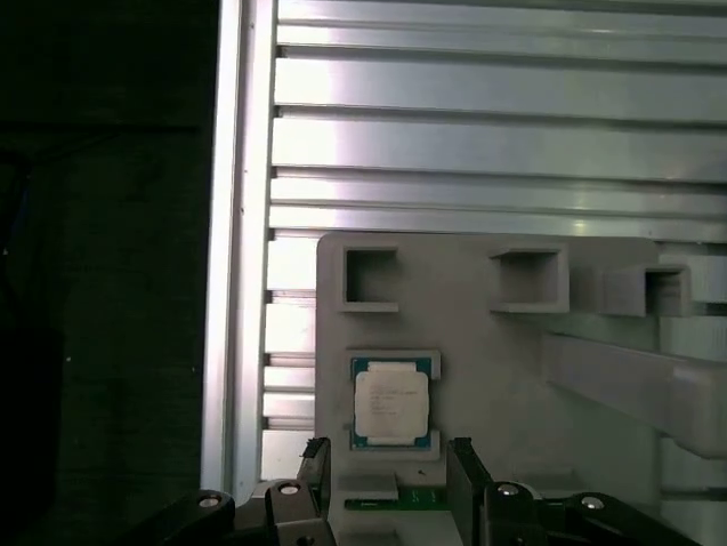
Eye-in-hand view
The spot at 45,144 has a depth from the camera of 113cm.
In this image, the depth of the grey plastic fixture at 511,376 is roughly 28cm.
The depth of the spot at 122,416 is 111cm.
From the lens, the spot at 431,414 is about 28cm away.
